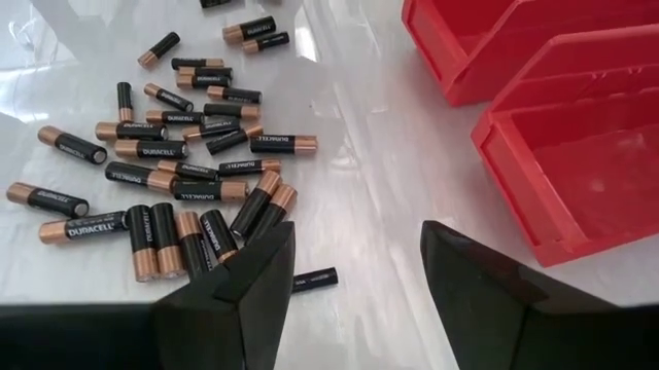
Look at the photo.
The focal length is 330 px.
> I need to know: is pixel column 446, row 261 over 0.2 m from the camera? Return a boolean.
False
